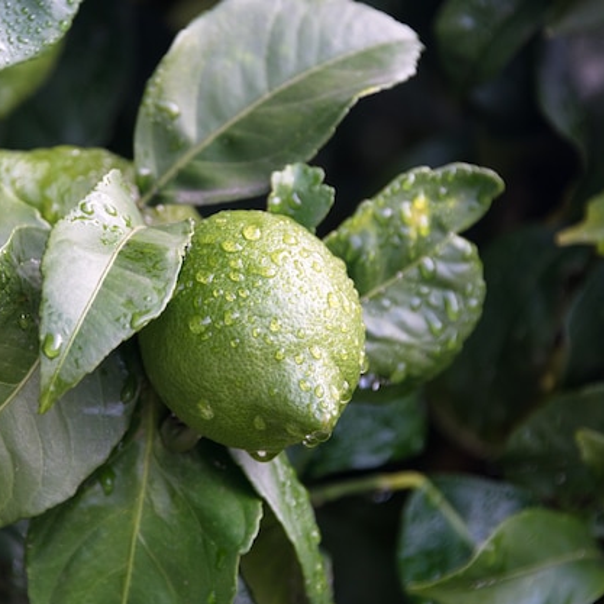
* **required jaw opening for the unripe lemon:** 5.6 cm
* **the unripe lemon distance to camera:** 35.0 cm
* **depth to the wet leaf at pixel (x=103, y=281):** 33.8 cm
* **estimated width of the wet leaf at pixel (x=103, y=281):** 2.8 cm
